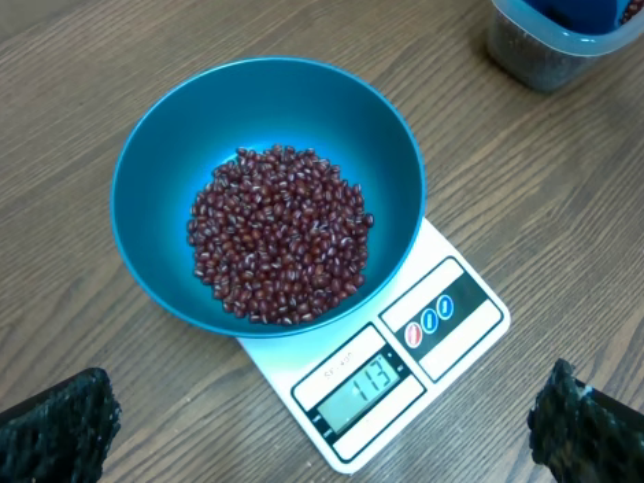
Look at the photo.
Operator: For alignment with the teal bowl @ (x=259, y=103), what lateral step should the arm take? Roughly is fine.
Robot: Just about 5 centimetres left.
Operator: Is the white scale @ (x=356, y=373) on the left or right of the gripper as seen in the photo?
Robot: The white scale @ (x=356, y=373)? right.
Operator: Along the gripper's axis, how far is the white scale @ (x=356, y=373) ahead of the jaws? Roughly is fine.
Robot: Something like 14 centimetres.
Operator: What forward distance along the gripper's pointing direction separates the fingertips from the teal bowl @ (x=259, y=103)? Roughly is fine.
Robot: About 23 centimetres.
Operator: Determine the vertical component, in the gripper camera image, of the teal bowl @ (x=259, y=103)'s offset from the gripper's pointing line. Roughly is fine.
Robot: Roughly 2 centimetres up.
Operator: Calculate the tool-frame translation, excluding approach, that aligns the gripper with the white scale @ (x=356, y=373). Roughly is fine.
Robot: Go 2 centimetres right and 13 centimetres down.
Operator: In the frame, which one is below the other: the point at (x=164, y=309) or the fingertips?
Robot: The fingertips appear below the point at (x=164, y=309) in the frame.
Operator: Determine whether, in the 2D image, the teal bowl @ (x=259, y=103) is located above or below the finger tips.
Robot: The teal bowl @ (x=259, y=103) appears above the finger tips in the 2D image.
